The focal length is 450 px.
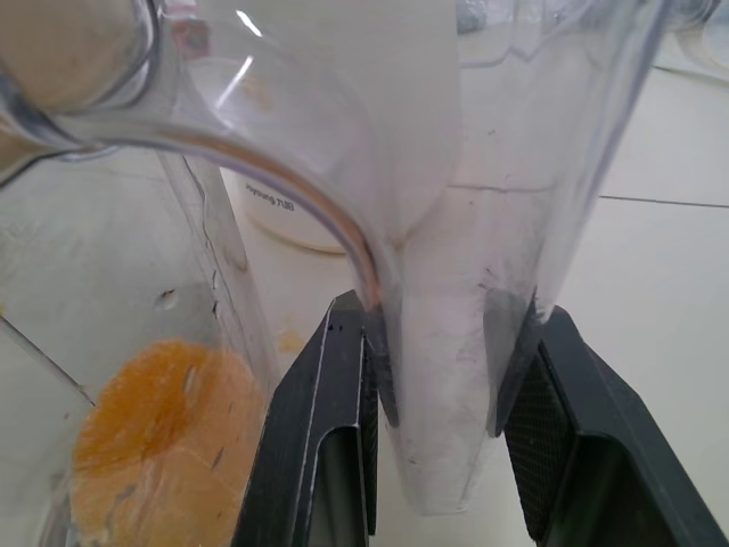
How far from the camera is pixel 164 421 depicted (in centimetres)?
10.6

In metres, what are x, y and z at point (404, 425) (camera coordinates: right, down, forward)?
(0.008, 0.028, 0.081)

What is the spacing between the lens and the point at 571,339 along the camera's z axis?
7.0 cm

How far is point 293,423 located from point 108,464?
6.8cm

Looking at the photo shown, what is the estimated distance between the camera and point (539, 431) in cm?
6.6

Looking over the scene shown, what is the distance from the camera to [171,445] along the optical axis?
0.10 meters

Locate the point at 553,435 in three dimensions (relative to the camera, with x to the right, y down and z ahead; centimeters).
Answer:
(2.8, 2.3, 6.3)

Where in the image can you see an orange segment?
(161, 438)

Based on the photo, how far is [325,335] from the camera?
0.07m

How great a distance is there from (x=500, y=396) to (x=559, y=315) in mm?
17

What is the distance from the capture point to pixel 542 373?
0.07 m

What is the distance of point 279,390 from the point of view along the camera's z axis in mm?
65

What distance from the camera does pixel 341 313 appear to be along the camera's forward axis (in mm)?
77

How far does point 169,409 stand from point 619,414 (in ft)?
0.31
